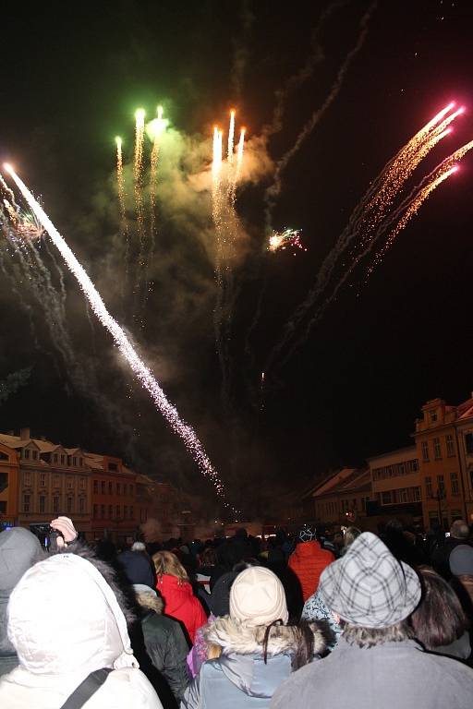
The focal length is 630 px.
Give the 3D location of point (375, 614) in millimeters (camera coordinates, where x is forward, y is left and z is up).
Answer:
(2414, -532, -994)

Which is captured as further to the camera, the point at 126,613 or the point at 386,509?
the point at 386,509

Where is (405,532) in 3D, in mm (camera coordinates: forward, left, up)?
(11320, -3023, -3189)

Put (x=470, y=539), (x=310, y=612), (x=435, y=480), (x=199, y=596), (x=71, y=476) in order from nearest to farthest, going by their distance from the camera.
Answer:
(x=310, y=612) → (x=199, y=596) → (x=470, y=539) → (x=435, y=480) → (x=71, y=476)

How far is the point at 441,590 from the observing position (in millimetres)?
4090

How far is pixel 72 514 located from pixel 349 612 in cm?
6773

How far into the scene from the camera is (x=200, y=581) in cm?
1045

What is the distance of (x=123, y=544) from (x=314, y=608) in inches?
758

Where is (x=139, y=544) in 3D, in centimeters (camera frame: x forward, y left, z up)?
(948, 145, -285)

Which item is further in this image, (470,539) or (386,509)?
(386,509)

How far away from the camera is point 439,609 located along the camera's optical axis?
403cm

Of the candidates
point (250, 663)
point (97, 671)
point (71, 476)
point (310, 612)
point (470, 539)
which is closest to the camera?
point (97, 671)

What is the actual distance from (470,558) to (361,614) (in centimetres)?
493

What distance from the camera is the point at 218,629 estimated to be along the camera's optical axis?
12.0 ft

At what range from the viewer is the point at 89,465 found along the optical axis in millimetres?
70250

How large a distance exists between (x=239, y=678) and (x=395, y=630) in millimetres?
1317

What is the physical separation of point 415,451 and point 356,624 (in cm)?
6001

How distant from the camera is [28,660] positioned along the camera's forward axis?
2.35 metres

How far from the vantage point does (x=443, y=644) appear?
3.96 m

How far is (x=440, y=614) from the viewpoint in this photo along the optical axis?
4020 mm

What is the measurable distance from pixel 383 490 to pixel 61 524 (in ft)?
212

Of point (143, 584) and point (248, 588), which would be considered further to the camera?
point (143, 584)

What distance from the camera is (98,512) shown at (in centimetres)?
7025
